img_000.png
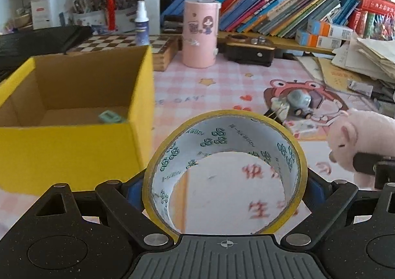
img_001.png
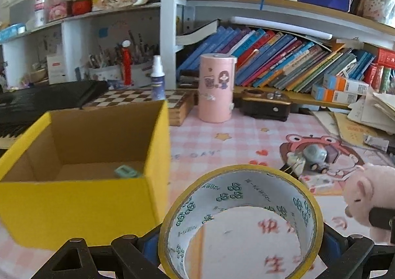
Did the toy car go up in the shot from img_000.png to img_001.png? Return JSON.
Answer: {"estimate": "no"}
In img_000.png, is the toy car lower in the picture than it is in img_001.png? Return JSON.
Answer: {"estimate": "no"}
